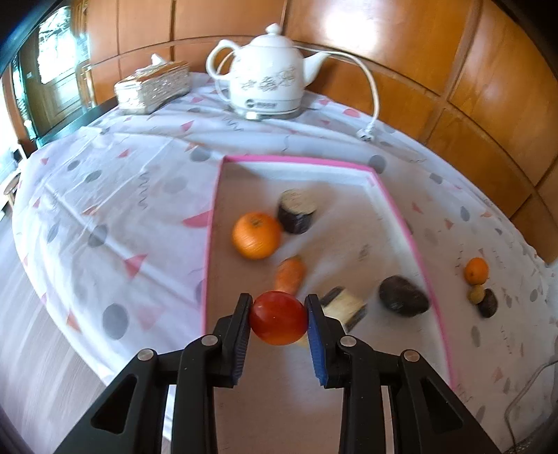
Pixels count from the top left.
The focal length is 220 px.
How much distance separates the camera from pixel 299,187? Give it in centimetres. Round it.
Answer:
25 cm
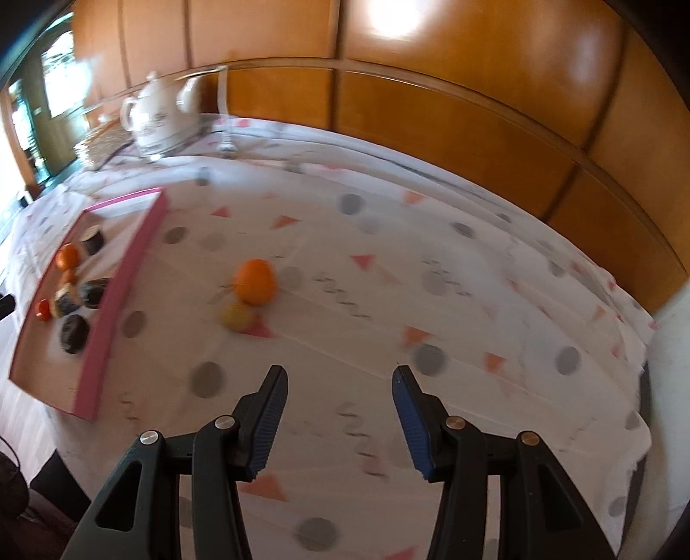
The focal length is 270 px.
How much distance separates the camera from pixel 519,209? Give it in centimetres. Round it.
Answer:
33 cm
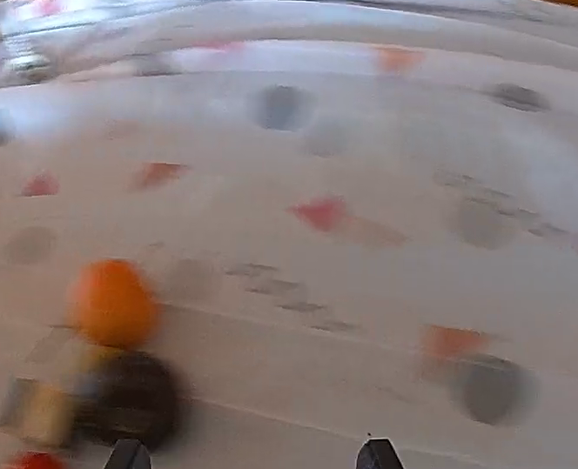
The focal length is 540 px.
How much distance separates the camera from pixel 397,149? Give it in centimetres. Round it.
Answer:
29 cm
